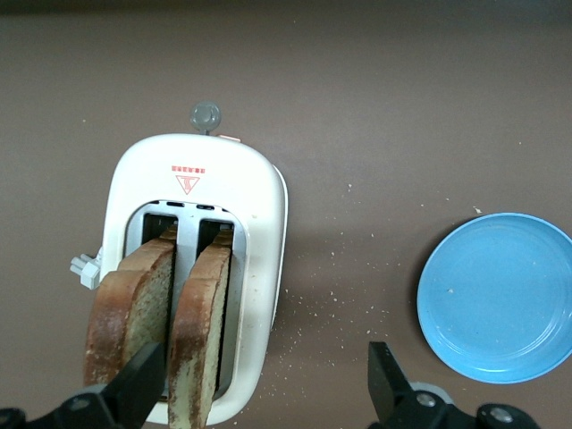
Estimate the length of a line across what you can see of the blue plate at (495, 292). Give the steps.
Physical size ≈ 19.7 cm
Edge pixels: (494, 214), (494, 382)
Apparent size = 382 − 214 = 168 px
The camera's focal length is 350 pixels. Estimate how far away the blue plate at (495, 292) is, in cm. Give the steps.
Distance = focal length × physical size ÷ apparent size = 350 × 19.7 ÷ 168 = 41.0 cm
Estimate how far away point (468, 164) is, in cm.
40.7
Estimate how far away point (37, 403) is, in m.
0.424
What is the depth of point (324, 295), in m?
0.416
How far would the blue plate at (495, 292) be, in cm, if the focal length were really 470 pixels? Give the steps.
Distance = focal length × physical size ÷ apparent size = 470 × 19.7 ÷ 168 = 55.1 cm
